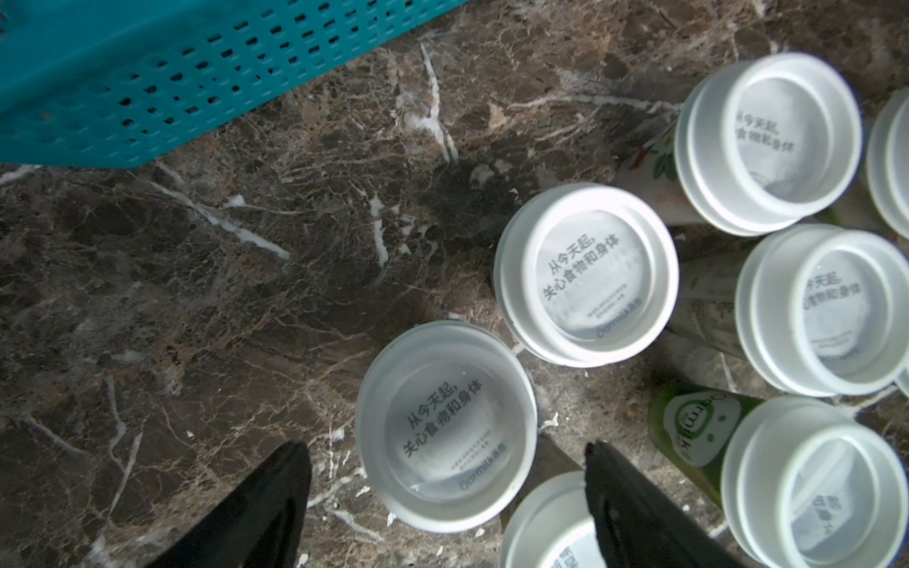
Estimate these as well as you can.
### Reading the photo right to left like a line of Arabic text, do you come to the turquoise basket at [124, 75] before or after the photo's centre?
after

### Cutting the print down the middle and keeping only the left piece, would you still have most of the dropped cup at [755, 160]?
no

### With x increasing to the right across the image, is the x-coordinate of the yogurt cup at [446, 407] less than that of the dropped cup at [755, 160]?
yes

